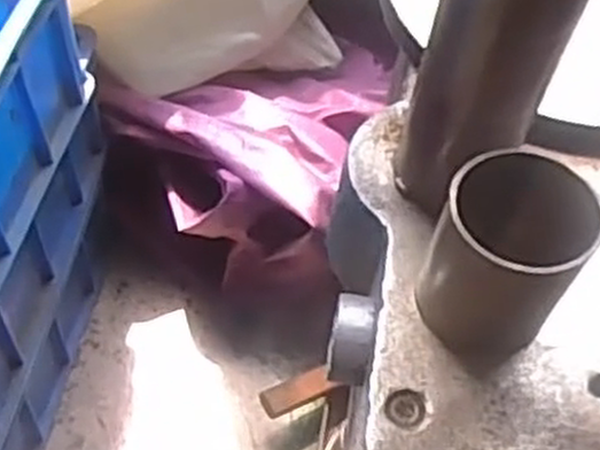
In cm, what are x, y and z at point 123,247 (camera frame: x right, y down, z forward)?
(-20.6, 2.6, 97.3)

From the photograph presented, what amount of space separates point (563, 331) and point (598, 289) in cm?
3.4

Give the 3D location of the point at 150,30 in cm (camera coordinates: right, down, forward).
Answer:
(-15.3, -19.5, 86.7)

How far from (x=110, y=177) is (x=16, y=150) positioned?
0.310 meters

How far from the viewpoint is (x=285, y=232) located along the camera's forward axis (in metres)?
0.827

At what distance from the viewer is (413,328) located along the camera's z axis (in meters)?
0.471

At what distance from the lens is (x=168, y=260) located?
97.8cm

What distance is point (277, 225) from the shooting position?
81.8 centimetres

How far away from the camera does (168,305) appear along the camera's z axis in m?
0.958

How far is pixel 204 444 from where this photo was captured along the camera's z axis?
0.876 meters

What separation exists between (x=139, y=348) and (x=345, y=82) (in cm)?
36.0

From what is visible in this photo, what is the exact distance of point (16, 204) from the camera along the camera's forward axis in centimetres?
66.2

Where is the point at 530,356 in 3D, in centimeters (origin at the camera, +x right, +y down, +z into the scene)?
(11.9, 7.0, 46.9)

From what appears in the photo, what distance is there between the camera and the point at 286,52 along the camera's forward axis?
924mm

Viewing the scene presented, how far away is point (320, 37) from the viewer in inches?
36.76
